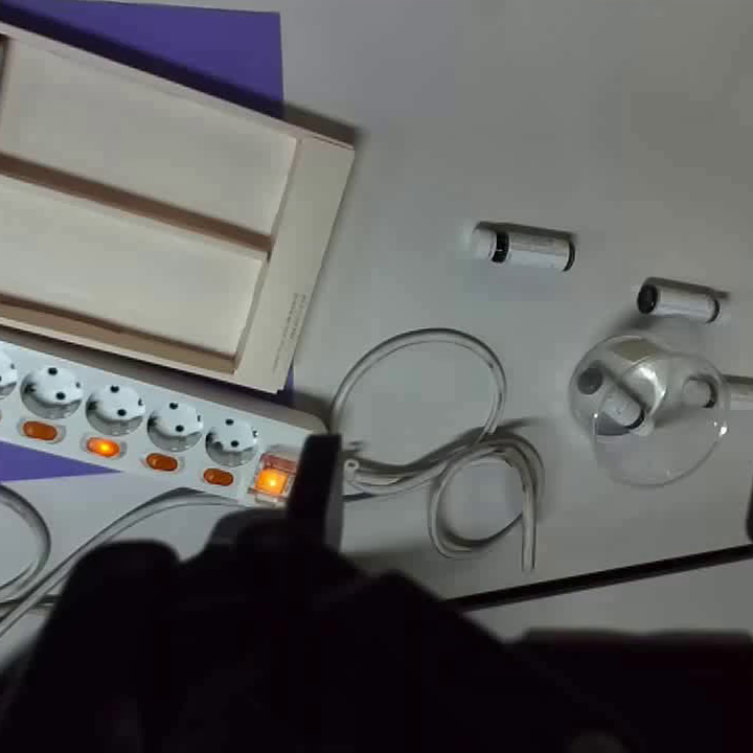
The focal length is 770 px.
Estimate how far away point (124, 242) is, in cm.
53.4
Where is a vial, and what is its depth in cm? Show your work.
Location: (537, 249)
Edge pixels: (469, 240), (574, 254)
Size in pixels = √((574 - 469)² + (254 - 240)²) = 106 px
Real size ≈ 8.5 cm
Depth = focal length · real size / size in pixels = 770 · 8.5 / 106 = 61.7 cm
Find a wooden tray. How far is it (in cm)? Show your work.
Location: (128, 236)
Edge pixels: (37, 333), (117, 64)
Size in pixels = √((117 - 37)² + (333 - 64)²) = 281 px
Real size ≈ 18.8 cm
Depth = focal length · real size / size in pixels = 770 · 18.8 / 281 = 51.5 cm
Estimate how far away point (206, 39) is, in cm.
50.1
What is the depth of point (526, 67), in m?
0.559
